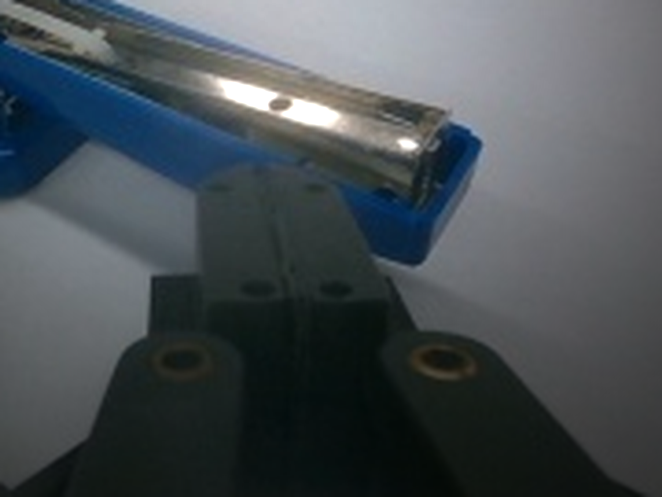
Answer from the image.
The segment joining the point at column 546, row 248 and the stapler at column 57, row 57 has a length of 104 mm.
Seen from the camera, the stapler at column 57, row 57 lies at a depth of 145 mm.
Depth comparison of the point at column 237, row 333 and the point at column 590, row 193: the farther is the point at column 590, row 193.
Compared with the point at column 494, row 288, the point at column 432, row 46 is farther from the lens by 49 mm.
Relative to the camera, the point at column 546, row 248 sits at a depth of 169 mm.
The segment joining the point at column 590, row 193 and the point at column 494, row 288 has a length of 37 mm.
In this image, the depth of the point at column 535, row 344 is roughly 154 mm.
